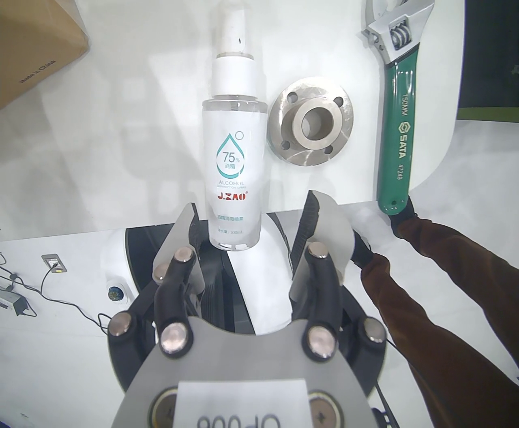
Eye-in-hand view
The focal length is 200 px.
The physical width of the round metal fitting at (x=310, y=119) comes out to 5.6 cm.
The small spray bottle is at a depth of 10.3 cm.
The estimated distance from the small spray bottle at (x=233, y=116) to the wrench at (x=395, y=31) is 11.0 cm.
